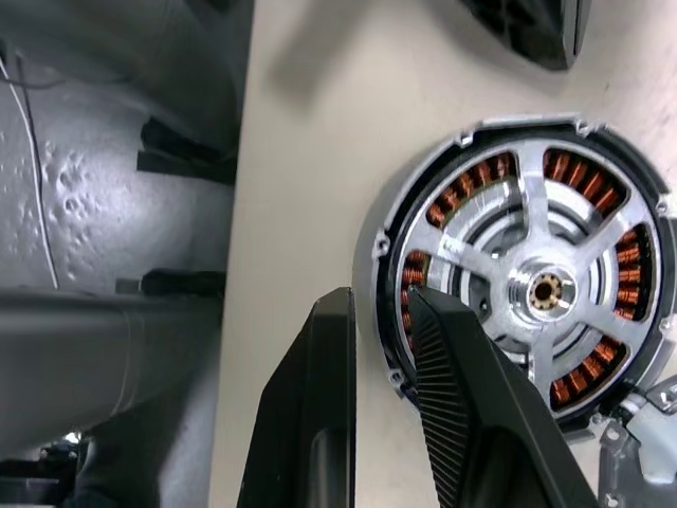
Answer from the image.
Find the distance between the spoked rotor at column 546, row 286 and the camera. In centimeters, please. 11.4 centimeters
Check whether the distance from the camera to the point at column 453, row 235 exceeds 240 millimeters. no
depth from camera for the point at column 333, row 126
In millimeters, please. 134 millimeters
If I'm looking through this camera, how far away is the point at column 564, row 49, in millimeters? 129 millimeters
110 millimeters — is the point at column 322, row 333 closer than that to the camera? yes
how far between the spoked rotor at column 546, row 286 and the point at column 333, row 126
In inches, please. 3.1 inches
